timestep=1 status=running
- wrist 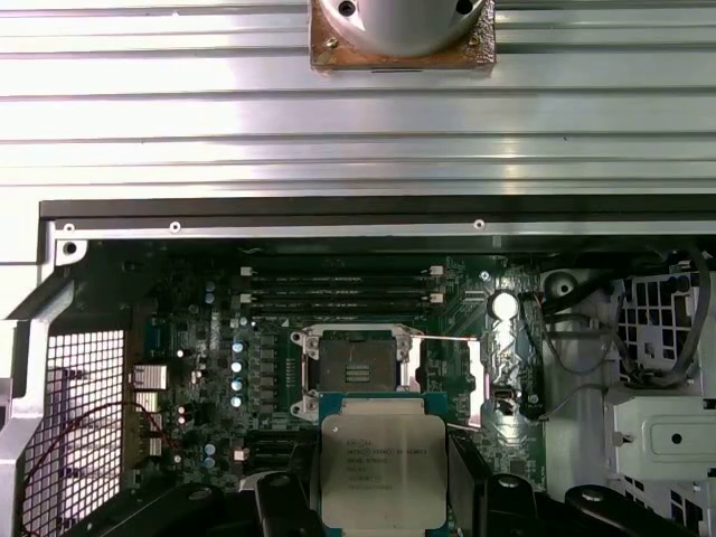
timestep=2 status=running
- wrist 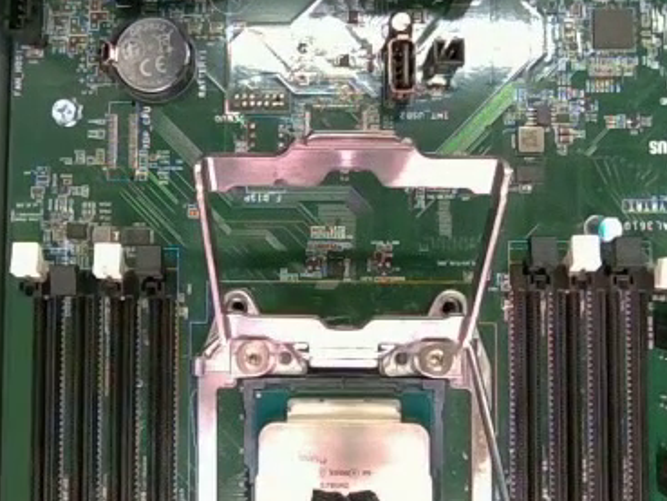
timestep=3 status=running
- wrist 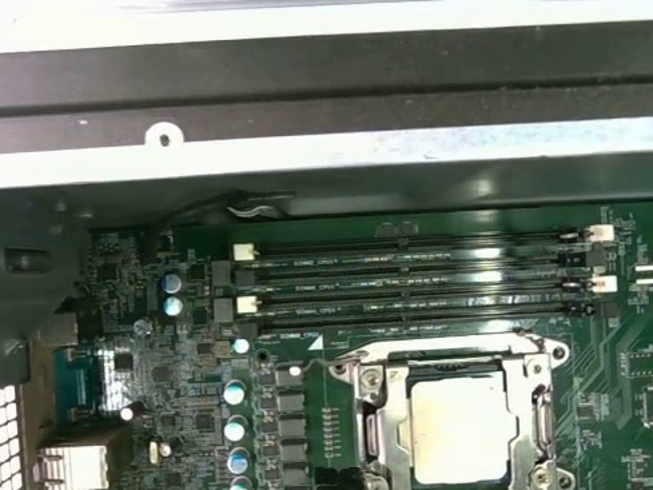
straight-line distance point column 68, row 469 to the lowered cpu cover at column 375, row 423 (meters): 0.119
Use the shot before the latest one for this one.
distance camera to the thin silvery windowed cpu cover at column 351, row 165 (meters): 0.135
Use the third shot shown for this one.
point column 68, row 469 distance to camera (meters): 0.185
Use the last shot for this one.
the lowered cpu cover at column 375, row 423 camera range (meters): 0.214
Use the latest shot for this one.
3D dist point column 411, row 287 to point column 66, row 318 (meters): 0.137
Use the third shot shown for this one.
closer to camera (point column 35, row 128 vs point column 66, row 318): point column 35, row 128
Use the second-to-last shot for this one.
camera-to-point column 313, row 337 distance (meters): 0.183
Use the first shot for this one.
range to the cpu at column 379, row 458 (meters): 0.147
